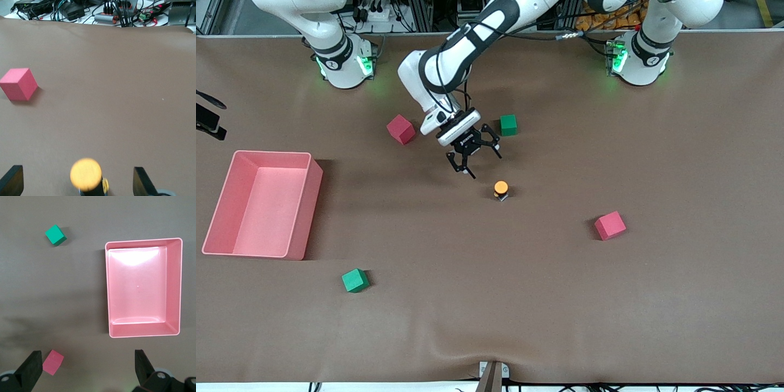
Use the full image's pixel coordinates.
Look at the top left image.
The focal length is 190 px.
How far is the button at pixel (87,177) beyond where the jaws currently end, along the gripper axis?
4.8 cm.

